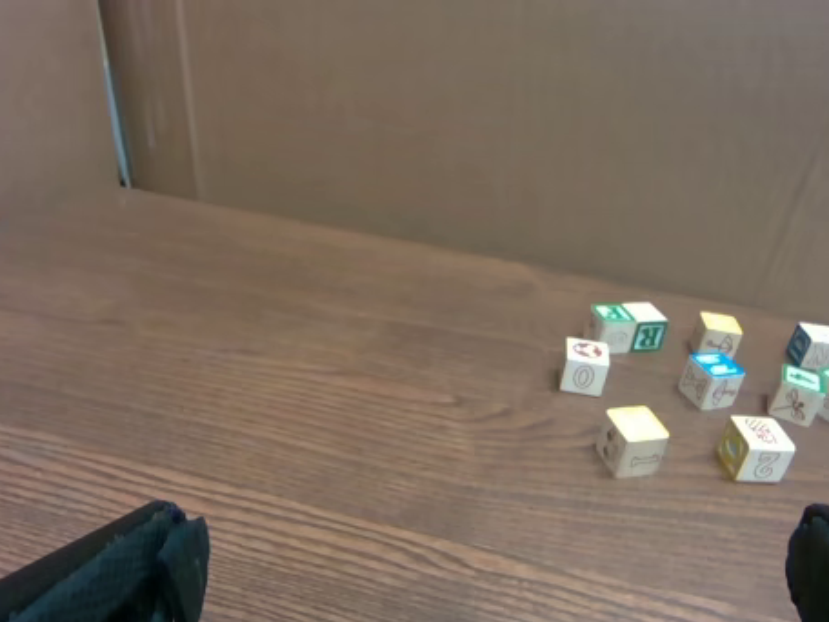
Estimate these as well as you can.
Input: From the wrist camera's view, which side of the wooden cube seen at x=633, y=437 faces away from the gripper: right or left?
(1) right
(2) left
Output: (1) right
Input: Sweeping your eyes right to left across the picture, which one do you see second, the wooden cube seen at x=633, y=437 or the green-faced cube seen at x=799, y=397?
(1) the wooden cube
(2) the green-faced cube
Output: (1) the wooden cube
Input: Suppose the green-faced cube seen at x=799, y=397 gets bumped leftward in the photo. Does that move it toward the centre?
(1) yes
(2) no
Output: (1) yes
